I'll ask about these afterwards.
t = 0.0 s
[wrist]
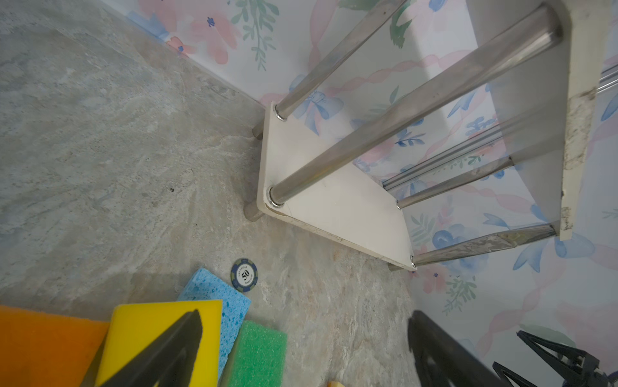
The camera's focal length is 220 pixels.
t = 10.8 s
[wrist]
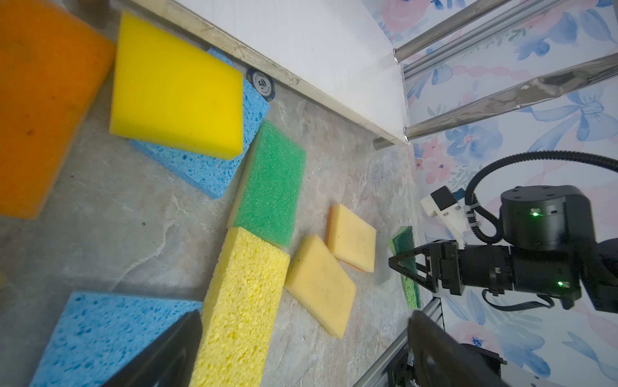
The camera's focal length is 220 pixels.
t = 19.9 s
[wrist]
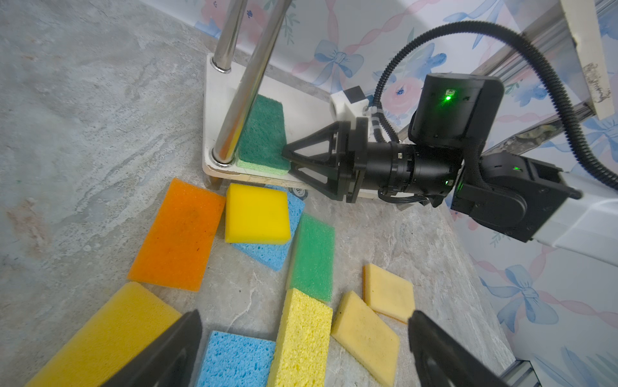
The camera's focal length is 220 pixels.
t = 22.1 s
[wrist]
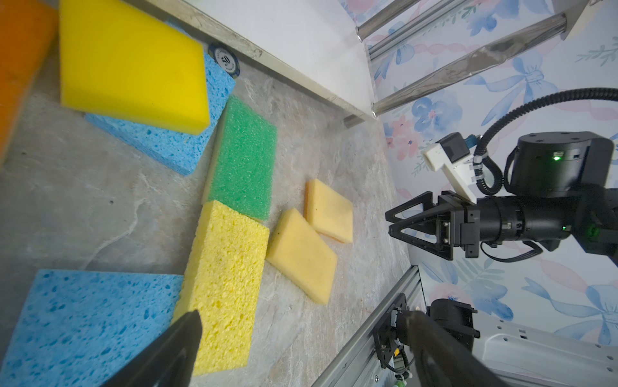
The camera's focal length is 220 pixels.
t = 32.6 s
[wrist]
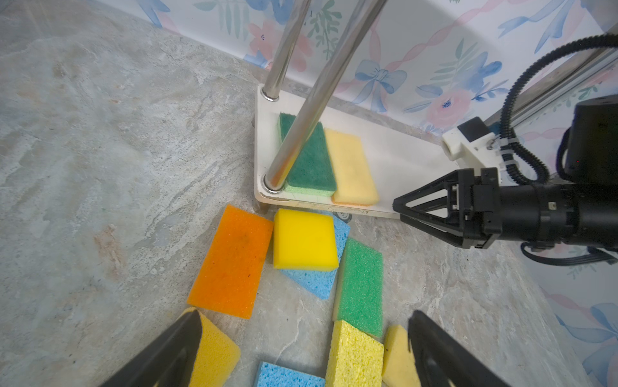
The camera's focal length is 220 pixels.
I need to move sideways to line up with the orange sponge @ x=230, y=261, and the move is 8 cm left.
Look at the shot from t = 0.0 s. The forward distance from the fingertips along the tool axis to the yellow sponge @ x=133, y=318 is 5 cm.
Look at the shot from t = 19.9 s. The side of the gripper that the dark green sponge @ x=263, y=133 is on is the left.
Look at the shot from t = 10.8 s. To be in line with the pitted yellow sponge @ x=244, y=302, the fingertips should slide 5 cm left.
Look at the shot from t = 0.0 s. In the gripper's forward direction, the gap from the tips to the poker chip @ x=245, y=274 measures 16 cm.
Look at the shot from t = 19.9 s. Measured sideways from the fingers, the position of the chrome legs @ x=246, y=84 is 4 cm left.
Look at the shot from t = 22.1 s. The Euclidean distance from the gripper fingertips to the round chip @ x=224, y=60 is 27 cm.
